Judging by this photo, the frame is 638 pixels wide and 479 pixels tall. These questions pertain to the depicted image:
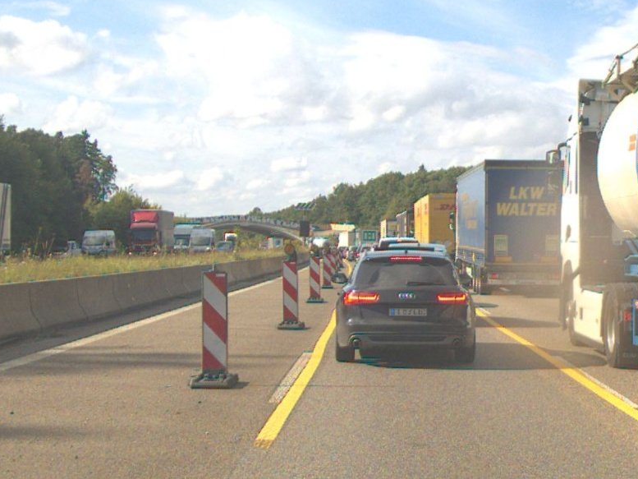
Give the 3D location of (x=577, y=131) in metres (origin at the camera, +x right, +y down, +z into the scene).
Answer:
(4.08, -1.63, 20.70)

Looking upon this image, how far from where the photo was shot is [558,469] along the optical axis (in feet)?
29.6

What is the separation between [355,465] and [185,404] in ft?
13.1

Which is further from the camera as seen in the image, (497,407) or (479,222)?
(479,222)

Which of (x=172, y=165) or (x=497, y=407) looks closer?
(x=497, y=407)

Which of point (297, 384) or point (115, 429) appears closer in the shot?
point (115, 429)

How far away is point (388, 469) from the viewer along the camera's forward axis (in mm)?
9077

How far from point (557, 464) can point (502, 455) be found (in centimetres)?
58

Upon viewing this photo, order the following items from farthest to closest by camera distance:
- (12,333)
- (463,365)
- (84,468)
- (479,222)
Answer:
(479,222)
(12,333)
(463,365)
(84,468)

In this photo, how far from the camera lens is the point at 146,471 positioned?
905 cm

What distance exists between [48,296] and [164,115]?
10061 millimetres

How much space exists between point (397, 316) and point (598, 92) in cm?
549

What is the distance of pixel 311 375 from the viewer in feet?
51.3

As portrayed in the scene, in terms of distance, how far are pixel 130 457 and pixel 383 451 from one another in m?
1.84

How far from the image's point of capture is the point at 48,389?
14.1 metres

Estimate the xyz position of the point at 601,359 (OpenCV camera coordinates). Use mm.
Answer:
(3857, 1566, 17877)

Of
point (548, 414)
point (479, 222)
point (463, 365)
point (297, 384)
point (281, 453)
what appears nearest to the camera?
point (281, 453)

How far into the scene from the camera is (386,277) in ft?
55.0

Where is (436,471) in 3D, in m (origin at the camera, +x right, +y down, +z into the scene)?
(0.80, 1.51, 9.01)

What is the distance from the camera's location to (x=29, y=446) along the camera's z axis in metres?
10.2

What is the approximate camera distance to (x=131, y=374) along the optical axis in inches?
623

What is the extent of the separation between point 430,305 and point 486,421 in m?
5.02

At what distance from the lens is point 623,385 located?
14.5 metres
